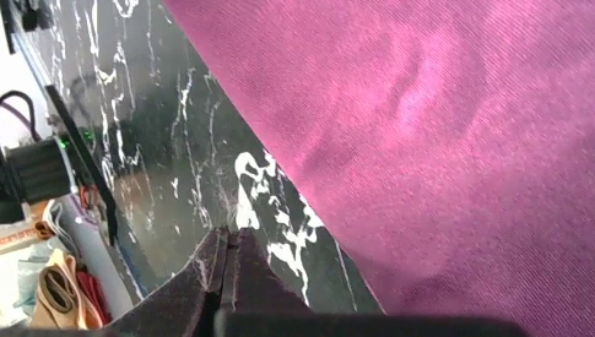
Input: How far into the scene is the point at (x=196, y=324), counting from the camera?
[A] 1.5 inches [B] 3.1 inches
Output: [B]
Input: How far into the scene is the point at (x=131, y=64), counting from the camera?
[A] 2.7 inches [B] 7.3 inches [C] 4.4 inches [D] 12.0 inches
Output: [D]
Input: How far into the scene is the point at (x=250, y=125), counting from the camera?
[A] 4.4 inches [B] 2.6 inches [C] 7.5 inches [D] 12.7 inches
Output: [C]
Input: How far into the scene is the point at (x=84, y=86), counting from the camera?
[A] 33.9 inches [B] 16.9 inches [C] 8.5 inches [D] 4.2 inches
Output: [B]
